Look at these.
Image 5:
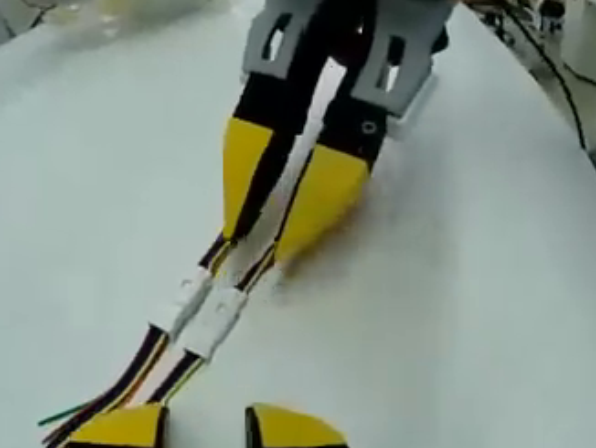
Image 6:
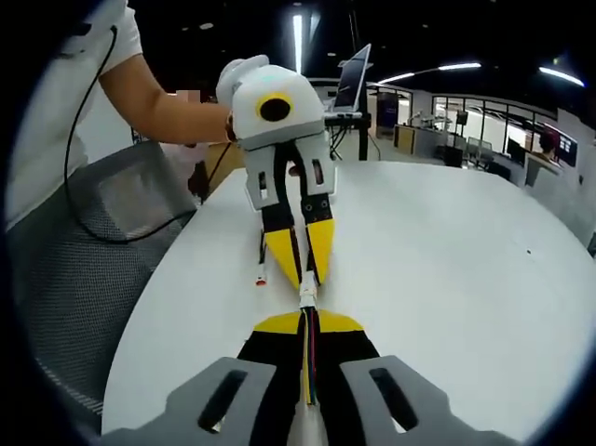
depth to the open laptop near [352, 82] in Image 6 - 51.4 cm
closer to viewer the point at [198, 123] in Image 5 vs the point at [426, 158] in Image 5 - the point at [426, 158] in Image 5
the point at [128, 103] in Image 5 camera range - 31.4 cm
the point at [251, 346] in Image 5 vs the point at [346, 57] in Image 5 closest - the point at [251, 346] in Image 5
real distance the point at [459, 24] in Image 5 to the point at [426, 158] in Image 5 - 42.4 cm
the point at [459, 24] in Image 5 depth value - 51.0 cm
